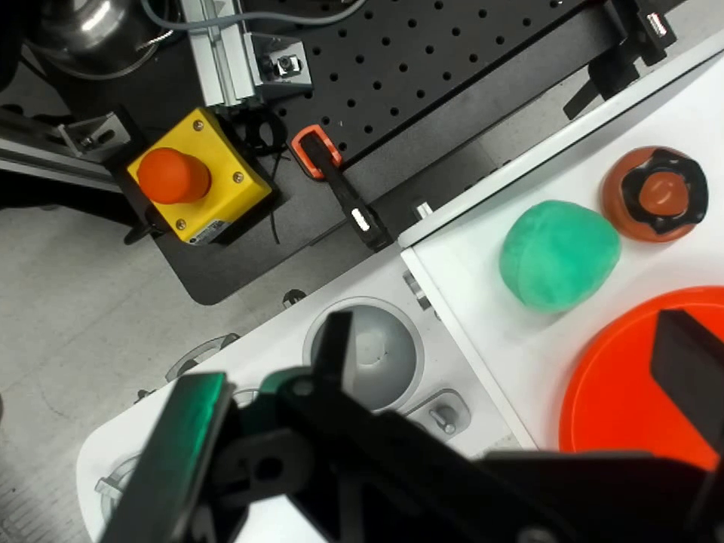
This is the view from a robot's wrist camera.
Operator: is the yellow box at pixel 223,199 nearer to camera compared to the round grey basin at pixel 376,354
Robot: yes
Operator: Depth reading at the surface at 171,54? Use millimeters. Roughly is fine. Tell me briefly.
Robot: Maybe 481 mm.
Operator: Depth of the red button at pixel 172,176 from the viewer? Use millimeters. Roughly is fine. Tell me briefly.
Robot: The red button at pixel 172,176 sits about 378 mm away.
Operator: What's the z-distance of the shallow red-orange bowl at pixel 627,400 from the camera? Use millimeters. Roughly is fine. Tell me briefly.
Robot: It's 342 mm away.
